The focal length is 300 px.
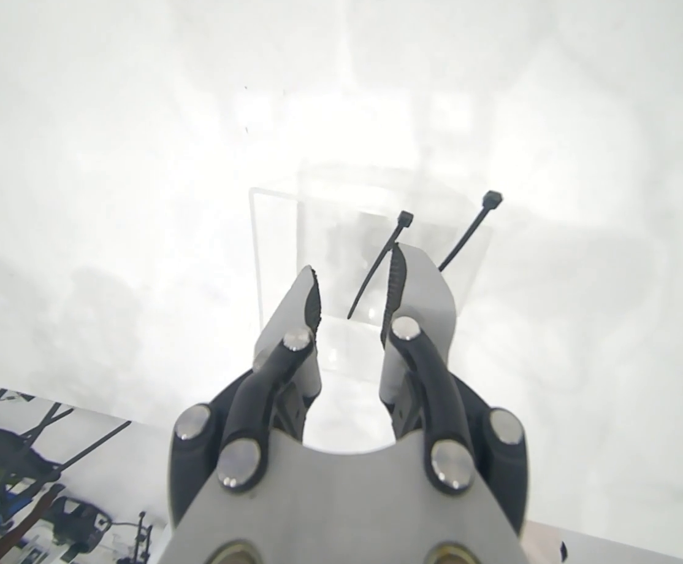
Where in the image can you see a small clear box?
[258, 253]

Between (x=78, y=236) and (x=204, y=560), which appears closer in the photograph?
(x=204, y=560)

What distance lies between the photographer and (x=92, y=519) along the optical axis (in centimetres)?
347.5

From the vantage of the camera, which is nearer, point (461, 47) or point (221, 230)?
point (461, 47)

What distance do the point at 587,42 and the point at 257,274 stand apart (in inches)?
7.24

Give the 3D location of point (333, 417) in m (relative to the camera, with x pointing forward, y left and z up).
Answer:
(0.240, 0.005, -0.115)

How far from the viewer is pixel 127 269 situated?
210 mm

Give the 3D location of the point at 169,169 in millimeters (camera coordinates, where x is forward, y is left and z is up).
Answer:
(158, 96, 64)

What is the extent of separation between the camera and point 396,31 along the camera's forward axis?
0.332 feet

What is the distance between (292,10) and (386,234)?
0.101m

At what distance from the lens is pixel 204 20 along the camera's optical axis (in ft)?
0.379

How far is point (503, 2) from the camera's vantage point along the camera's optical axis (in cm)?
9.0

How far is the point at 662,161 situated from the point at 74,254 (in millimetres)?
349

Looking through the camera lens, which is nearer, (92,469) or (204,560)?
(204,560)

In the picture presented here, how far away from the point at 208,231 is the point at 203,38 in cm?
9.4

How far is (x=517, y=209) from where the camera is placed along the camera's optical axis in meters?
0.123

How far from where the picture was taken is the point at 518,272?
5.46 inches

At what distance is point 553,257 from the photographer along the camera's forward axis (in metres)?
0.131
